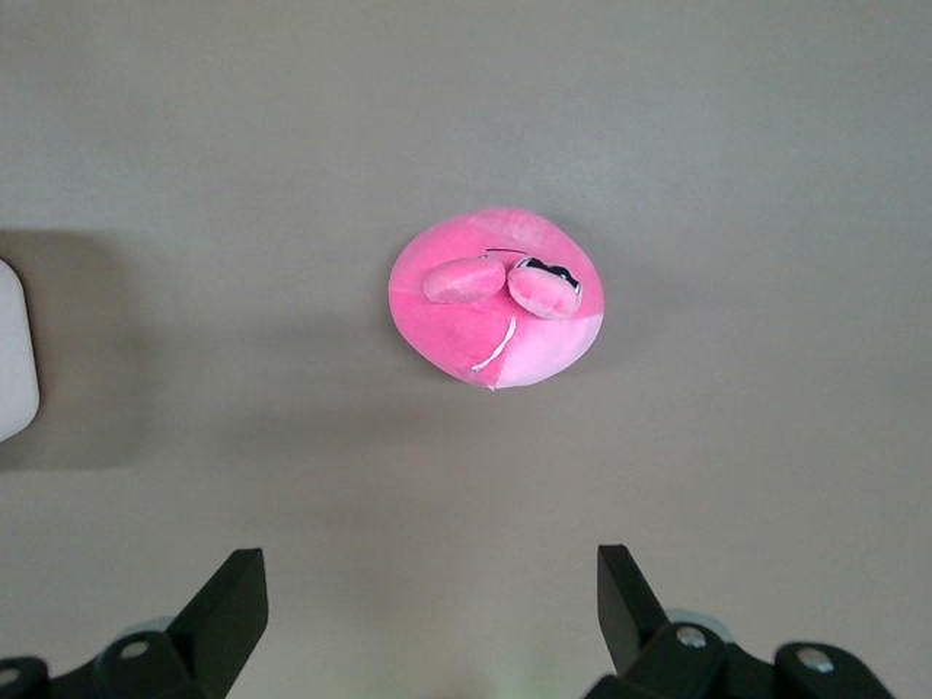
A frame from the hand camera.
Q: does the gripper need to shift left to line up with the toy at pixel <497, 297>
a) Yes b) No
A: b) No
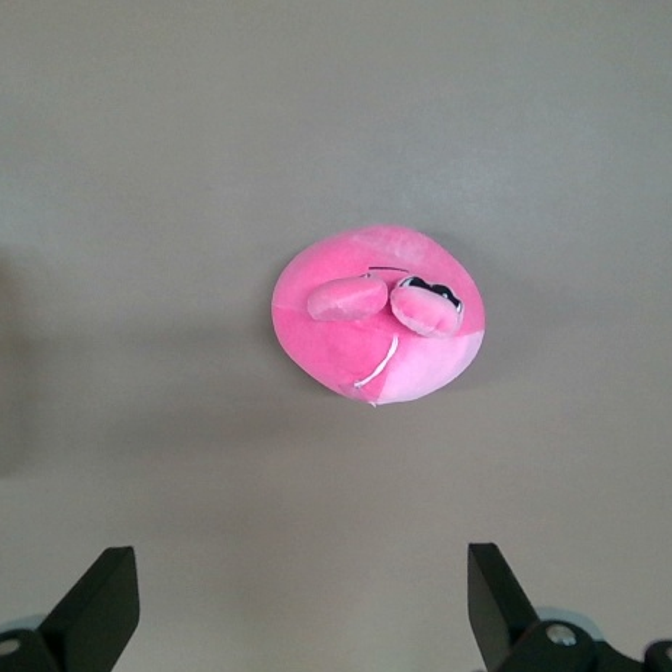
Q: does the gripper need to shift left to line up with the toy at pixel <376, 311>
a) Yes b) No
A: b) No
